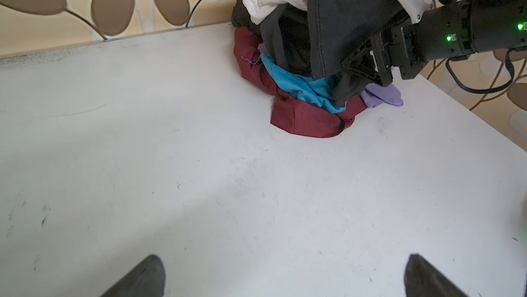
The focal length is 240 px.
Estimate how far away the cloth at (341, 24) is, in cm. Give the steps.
Physical size ~ 10.9 cm
Edges: (308, 27), (390, 22)
Apparent size = sqrt((390 - 308)**2 + (27 - 22)**2) = 82 px
Distance = focal length * physical size / apparent size = 240 * 10.9 / 82 = 31.9 cm
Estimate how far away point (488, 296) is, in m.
0.316
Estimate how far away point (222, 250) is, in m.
0.270
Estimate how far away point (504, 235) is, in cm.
38.9
